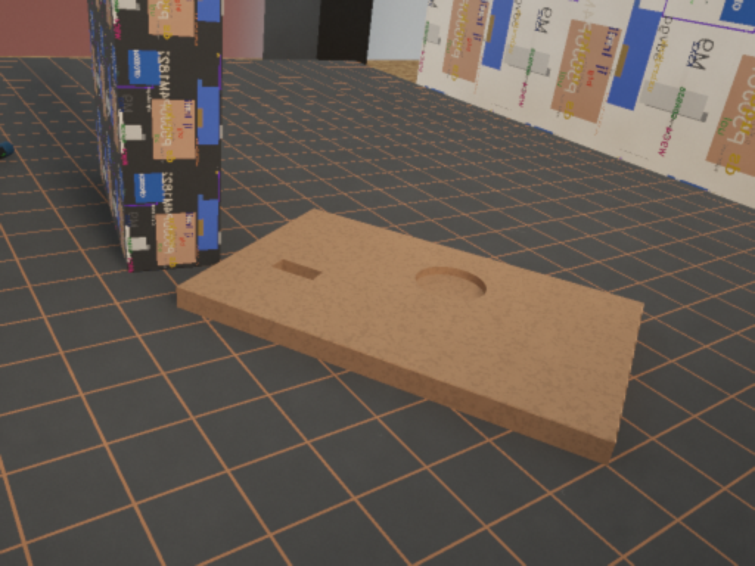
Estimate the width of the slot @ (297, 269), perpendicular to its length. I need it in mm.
roughly 11 millimeters

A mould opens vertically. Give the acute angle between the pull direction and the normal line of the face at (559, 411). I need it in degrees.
roughly 0 deg

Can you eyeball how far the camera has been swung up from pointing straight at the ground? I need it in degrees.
roughly 63 deg

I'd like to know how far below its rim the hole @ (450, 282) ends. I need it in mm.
roughly 5 millimeters

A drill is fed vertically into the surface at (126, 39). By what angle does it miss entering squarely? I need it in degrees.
roughly 90 deg

